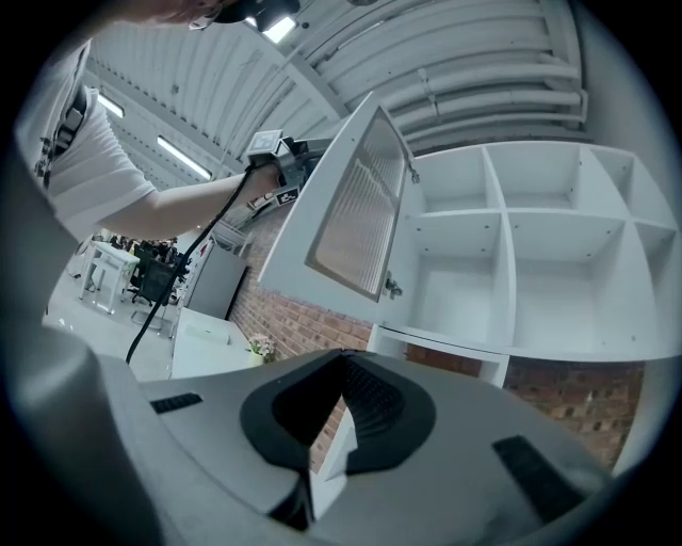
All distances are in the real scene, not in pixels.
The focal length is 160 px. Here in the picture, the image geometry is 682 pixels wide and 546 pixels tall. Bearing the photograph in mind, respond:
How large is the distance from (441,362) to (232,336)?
1543 millimetres

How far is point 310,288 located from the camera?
0.227 metres

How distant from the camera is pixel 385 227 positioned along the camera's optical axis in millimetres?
374

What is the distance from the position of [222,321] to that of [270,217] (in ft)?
5.568

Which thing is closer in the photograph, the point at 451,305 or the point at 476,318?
the point at 476,318

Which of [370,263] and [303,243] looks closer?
[303,243]

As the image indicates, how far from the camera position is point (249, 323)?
4.625 ft

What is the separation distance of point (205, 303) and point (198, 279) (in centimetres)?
29.6

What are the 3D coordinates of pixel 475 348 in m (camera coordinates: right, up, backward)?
(0.247, -0.144, -0.231)

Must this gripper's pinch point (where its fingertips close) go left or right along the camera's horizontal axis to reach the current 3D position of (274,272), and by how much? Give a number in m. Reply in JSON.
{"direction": "left", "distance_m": 0.076}

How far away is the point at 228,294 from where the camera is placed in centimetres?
179.3

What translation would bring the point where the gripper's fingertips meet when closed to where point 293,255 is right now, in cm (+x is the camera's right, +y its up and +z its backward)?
(-5.8, 7.3, -9.9)

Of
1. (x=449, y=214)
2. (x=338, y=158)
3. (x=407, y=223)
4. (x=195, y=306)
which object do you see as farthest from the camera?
(x=195, y=306)

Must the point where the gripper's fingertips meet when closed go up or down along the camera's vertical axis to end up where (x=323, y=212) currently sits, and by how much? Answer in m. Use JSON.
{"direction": "up", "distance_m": 0.142}

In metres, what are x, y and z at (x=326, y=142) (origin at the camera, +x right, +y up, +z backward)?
(-0.033, 0.260, -0.275)

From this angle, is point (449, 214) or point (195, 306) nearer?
point (449, 214)

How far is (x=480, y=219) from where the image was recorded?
0.333 meters

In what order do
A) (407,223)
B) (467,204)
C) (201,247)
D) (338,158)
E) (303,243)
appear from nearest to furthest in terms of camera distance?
1. (303,243)
2. (338,158)
3. (407,223)
4. (467,204)
5. (201,247)

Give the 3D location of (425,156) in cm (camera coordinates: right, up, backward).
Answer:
(32.3, 44.5, -50.8)

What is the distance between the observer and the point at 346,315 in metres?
0.287

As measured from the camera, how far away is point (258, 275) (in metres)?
1.713

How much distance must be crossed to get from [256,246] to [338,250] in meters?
2.323

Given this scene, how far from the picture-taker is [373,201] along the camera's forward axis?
0.336 meters

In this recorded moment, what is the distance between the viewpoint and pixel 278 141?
0.817ft

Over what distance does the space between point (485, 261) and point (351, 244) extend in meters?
0.510

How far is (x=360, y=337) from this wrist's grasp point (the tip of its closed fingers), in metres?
0.670

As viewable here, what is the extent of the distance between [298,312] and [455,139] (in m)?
1.646
